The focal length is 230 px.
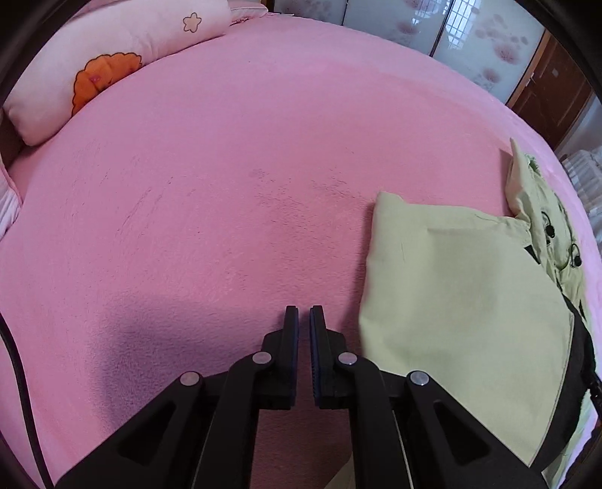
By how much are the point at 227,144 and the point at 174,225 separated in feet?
0.284

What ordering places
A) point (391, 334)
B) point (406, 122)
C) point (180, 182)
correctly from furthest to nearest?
point (406, 122) → point (180, 182) → point (391, 334)

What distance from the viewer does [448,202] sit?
0.572 feet

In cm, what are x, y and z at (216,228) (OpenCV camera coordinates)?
(-5.4, -1.8, 14.4)

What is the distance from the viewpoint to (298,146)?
0.599 ft

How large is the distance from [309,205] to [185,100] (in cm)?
22.2

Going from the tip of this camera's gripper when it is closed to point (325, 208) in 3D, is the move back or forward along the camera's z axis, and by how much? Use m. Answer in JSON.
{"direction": "forward", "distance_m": 0.027}

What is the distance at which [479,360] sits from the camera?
0.375 feet

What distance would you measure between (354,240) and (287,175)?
2.75 inches

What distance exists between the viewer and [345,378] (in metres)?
0.072

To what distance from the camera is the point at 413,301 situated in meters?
0.129

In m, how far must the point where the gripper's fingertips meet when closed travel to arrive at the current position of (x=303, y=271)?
0.026

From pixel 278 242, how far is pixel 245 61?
1.155 feet

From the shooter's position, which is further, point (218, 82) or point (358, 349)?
point (218, 82)

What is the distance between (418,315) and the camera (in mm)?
126

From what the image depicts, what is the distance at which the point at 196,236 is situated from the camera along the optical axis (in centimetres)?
14.0

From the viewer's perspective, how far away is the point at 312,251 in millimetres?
143

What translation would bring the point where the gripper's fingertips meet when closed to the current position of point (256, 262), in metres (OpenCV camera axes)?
(-0.026, -0.031, 0.007)

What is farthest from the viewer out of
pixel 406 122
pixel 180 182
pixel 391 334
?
pixel 406 122

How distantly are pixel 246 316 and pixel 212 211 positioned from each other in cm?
7.4

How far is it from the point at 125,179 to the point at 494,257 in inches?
12.72

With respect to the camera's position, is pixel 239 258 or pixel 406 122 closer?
pixel 239 258

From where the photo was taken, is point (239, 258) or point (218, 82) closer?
point (239, 258)

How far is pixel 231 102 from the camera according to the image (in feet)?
0.694

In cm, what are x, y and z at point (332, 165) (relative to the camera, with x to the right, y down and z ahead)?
(2.7, -7.2, 17.6)

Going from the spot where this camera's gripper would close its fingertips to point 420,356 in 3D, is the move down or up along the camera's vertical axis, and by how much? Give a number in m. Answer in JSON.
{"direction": "down", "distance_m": 0.025}

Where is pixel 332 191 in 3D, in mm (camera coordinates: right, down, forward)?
(24, -47, 165)
